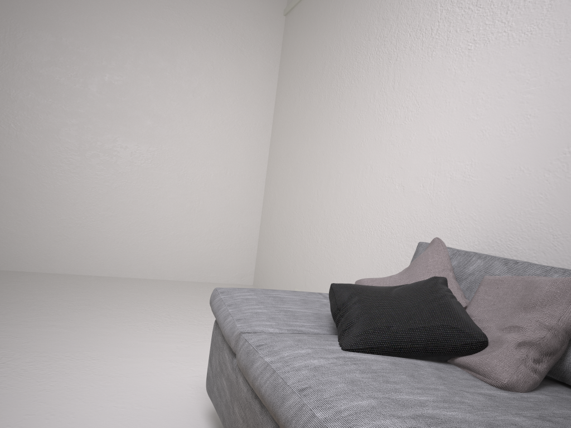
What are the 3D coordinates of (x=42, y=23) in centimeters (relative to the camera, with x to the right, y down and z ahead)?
(-237, -173, 446)

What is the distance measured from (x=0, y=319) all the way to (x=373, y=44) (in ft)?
9.55

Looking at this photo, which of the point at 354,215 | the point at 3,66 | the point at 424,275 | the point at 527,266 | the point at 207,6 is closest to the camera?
the point at 527,266

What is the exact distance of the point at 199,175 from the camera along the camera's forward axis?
506 centimetres

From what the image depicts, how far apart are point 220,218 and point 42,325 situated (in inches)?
96.3

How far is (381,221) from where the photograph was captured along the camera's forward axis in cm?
303

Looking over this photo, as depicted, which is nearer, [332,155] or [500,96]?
[500,96]

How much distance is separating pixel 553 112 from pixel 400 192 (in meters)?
1.06

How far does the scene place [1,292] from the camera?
11.7ft

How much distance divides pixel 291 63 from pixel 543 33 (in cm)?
322

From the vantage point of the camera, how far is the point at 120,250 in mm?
4799

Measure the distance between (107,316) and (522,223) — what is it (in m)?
2.60

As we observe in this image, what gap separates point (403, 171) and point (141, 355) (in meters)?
1.74

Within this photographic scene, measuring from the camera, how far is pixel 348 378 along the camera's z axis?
1128mm

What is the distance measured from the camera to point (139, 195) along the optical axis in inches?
191

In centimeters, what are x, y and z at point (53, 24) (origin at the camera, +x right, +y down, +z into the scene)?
(-229, -173, 449)

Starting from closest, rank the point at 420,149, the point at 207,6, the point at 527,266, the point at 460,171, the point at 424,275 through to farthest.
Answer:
the point at 527,266, the point at 424,275, the point at 460,171, the point at 420,149, the point at 207,6

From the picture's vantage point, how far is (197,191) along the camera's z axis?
199 inches

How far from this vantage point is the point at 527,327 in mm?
1288

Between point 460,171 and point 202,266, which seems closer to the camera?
point 460,171

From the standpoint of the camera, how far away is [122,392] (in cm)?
205

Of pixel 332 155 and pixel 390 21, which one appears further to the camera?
pixel 332 155

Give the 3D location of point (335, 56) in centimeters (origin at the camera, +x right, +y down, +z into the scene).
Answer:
(24, -127, 395)
